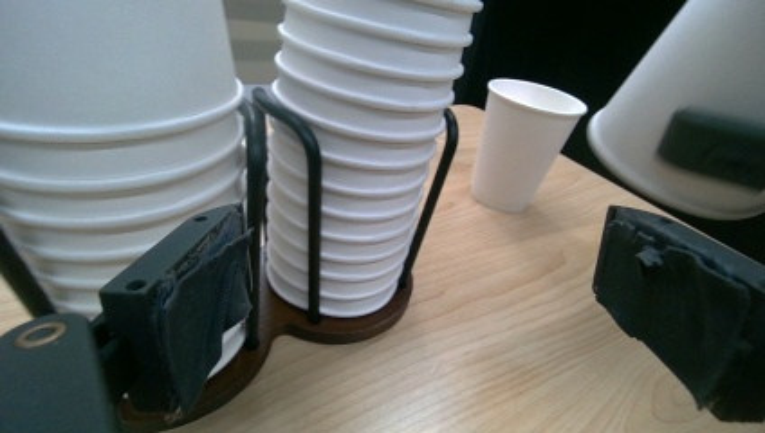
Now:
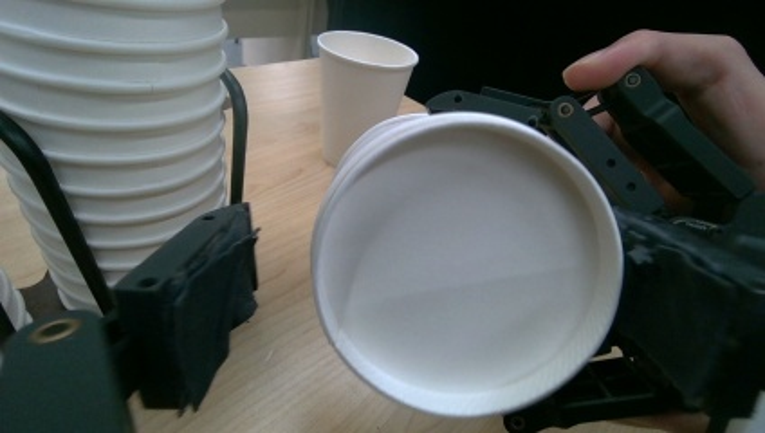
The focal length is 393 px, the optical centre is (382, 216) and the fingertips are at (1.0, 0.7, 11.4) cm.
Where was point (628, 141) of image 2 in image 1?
out of view
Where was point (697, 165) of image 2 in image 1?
out of view
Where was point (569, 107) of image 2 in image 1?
out of view
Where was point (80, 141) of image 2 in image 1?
[348, 145]
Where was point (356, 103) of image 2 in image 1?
[518, 145]
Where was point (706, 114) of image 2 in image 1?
out of view
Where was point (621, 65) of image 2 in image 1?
out of view
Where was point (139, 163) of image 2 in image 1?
[380, 169]
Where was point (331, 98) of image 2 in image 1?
[492, 138]
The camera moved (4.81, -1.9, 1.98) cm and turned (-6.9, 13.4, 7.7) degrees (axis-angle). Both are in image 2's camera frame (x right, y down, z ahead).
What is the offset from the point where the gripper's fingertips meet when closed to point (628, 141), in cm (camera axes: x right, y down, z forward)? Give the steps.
Same point in image 1: out of view, so can't triangulate
Depth: about 14.0 cm
Right of the camera = (x - centre x) * depth / focal length = (628 - 382) * 14.0 / 393 = 8.8 cm
Down from the camera = (y - centre y) * depth / focal length = (141 - 216) * 14.0 / 393 = -2.7 cm
From the fingertips = (right, down, depth) - fingertips = (8.8, -2.7, 14.0) - (1.0, 0.7, 11.4) = (7.8, -3.4, 2.6) cm
Between the fingers? no
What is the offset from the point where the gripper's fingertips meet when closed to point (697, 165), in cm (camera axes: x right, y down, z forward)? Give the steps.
Same point in image 1: out of view, so can't triangulate
Depth: about 12.1 cm
Right of the camera = (x - centre x) * depth / focal length = (697 - 382) * 12.1 / 393 = 9.7 cm
Down from the camera = (y - centre y) * depth / focal length = (165 - 216) * 12.1 / 393 = -1.6 cm
From the fingertips = (right, down, depth) - fingertips = (9.7, -1.6, 12.1) - (1.0, 0.7, 11.4) = (8.7, -2.3, 0.7) cm
Between the fingers? no
